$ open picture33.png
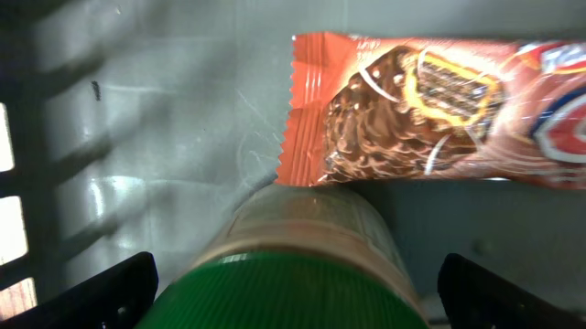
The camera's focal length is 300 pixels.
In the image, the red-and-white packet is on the right.
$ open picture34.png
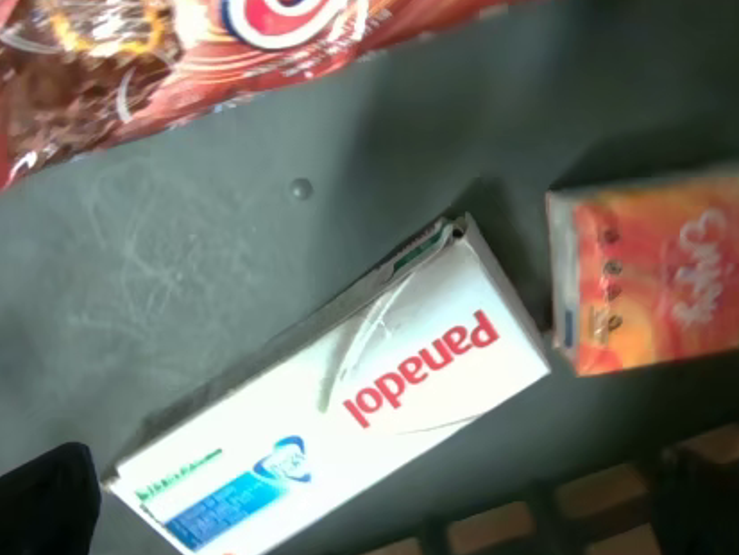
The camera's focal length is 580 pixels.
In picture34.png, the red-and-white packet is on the left.
